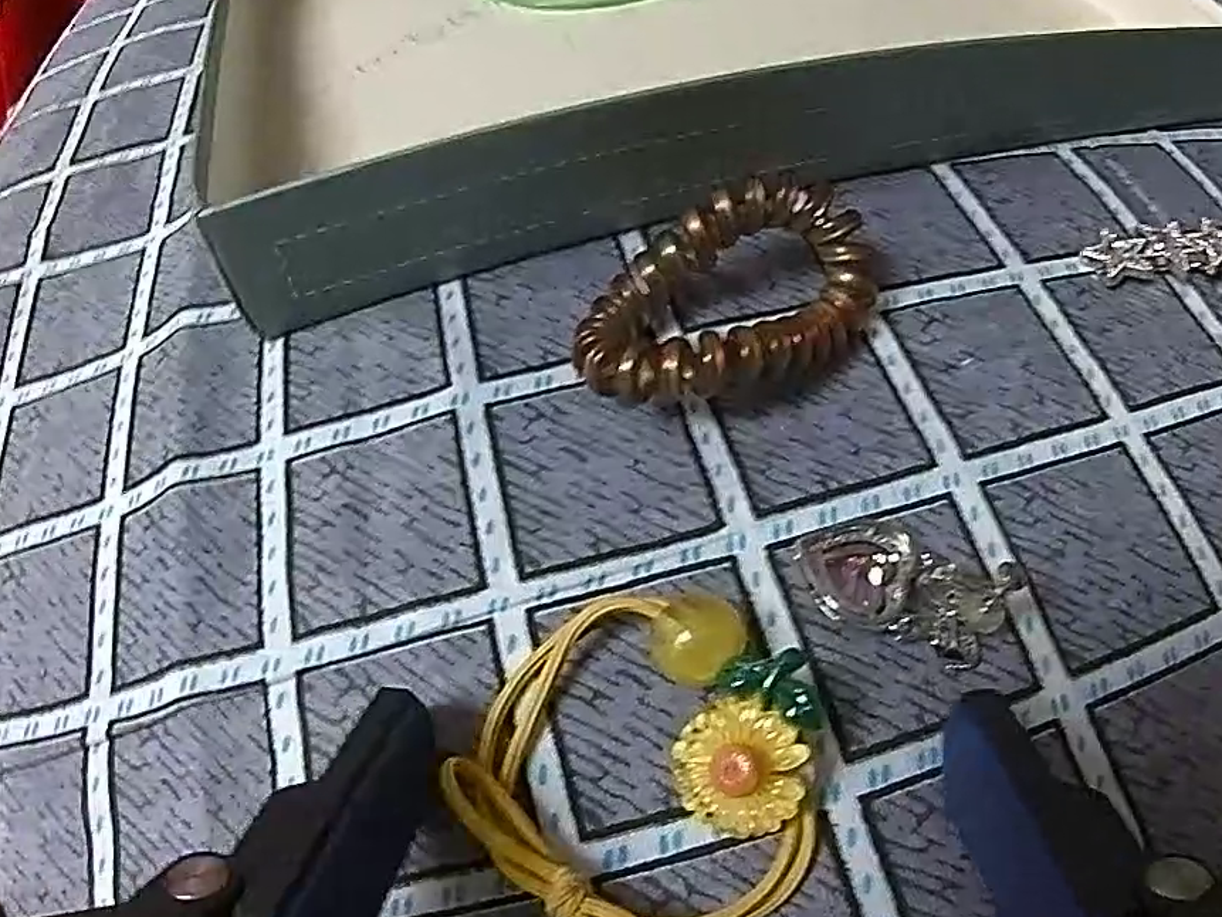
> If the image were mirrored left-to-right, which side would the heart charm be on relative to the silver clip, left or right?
right
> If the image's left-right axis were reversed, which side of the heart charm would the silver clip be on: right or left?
left
